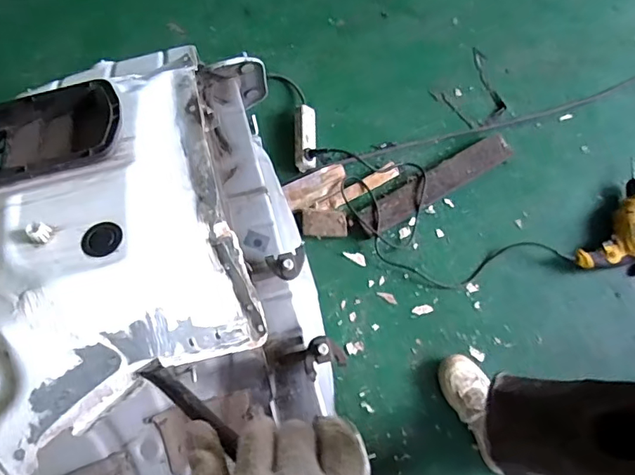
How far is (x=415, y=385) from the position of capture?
46.20 inches

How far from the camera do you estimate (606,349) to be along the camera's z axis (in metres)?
1.218

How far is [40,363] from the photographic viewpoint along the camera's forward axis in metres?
0.337

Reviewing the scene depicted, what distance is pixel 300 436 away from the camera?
27.5 centimetres

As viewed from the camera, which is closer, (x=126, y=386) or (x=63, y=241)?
(x=126, y=386)

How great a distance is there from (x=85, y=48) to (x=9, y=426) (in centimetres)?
128.7

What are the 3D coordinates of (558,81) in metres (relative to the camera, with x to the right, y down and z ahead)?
(0.696, -0.455, 1.485)

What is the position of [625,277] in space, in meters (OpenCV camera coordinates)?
(0.744, 0.096, 1.266)

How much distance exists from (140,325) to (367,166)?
3.282ft

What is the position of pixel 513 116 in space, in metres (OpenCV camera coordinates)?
(0.542, -0.339, 1.412)

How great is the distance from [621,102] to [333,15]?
0.849 metres

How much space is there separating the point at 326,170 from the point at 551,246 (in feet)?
1.918

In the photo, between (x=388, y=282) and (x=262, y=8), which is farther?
(x=262, y=8)

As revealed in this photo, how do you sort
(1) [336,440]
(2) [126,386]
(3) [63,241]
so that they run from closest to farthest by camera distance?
(1) [336,440] < (2) [126,386] < (3) [63,241]

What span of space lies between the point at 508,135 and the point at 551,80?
262 mm

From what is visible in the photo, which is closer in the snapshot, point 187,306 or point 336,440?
point 336,440

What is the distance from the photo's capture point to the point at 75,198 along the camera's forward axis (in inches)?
16.30

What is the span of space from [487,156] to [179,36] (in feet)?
3.027

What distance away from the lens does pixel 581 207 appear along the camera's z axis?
1.344 meters

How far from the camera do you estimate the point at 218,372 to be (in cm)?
64.0

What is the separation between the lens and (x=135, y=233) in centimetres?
39.9

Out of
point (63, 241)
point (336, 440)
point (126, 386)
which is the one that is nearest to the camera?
point (336, 440)

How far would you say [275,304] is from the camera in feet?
2.288
